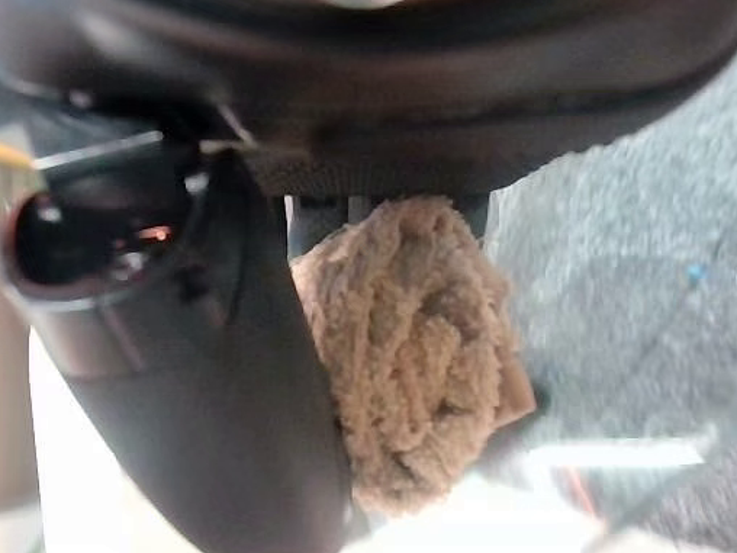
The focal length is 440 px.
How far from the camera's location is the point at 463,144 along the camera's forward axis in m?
0.06

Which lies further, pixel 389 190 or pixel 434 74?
pixel 389 190

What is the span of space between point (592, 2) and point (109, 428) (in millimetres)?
77

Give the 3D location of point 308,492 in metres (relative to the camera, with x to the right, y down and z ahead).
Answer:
(-0.011, 0.041, 0.079)

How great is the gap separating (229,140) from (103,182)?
0.02m

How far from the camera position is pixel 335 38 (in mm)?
45

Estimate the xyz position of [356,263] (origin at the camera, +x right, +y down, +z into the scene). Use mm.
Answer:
(-2, -2, 77)

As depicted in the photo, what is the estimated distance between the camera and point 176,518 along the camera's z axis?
73mm

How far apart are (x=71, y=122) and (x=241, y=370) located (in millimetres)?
36

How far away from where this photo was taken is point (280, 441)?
7.0cm

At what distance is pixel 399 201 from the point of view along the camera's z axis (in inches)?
2.99

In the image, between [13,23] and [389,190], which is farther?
[389,190]

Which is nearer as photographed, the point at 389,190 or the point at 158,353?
the point at 158,353

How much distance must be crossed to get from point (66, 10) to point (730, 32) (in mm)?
65

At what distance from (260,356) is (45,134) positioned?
0.04 meters

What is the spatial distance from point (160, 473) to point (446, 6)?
7.3 cm

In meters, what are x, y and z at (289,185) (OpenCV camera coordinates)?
(-0.014, -0.016, 0.078)

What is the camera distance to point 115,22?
0.135 feet

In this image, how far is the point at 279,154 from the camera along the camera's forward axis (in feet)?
0.21

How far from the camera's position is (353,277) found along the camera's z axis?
0.08m

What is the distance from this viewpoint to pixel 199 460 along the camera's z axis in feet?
0.22
